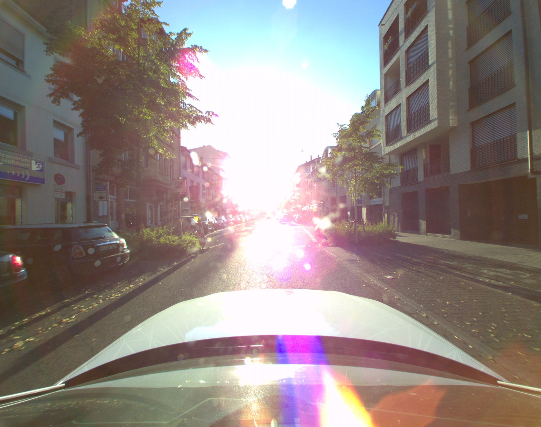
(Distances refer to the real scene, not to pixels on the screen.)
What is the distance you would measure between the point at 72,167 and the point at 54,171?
0.95 metres

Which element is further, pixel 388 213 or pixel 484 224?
pixel 388 213

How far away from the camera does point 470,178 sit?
9.67 m

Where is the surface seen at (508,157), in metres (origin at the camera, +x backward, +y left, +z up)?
(-8.15, -9.42, 2.16)

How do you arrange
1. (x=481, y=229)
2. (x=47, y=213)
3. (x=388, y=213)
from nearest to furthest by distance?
(x=47, y=213) → (x=481, y=229) → (x=388, y=213)

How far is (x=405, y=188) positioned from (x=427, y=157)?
99.3 inches

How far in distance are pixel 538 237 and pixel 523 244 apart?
175cm

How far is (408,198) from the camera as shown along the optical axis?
14.7 metres

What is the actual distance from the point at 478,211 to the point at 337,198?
1840cm

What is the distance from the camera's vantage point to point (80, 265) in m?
4.55

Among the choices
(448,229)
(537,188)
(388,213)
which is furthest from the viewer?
(388,213)

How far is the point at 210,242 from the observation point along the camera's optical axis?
11.8 metres

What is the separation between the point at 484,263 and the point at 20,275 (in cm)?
1043

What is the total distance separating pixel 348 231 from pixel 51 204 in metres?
14.8

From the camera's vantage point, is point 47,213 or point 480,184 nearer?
point 47,213

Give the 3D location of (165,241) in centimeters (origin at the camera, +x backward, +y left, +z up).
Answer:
(-780, 419, -109)

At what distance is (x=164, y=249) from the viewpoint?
7.57 meters

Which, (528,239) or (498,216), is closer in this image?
(528,239)

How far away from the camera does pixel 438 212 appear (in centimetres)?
1224

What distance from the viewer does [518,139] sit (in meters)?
7.75

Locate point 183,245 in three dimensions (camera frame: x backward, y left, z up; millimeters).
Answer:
(-8265, 3716, -1340)

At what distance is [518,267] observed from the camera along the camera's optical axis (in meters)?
5.27

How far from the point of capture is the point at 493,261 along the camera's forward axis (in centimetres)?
582
